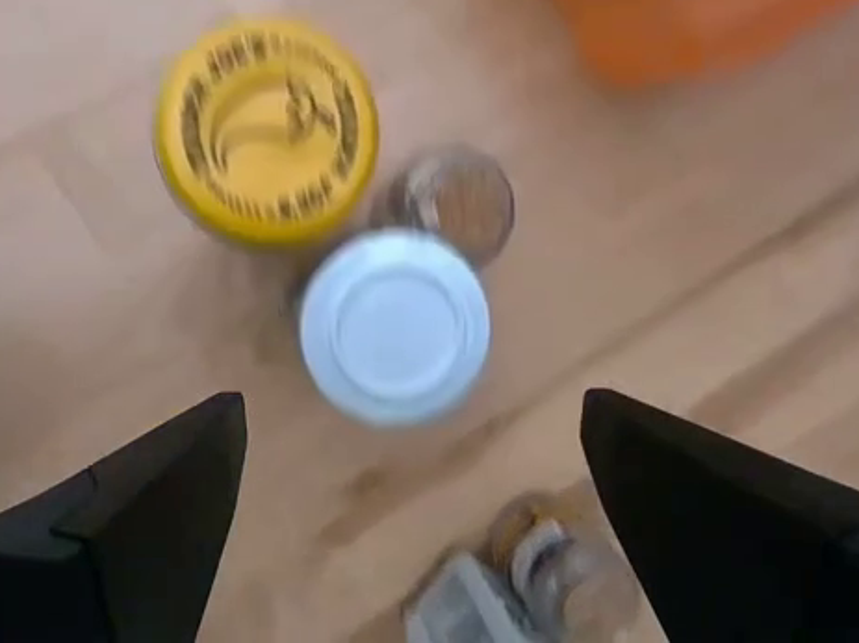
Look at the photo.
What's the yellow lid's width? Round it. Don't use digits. five centimetres
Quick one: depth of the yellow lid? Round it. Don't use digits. thirteen centimetres
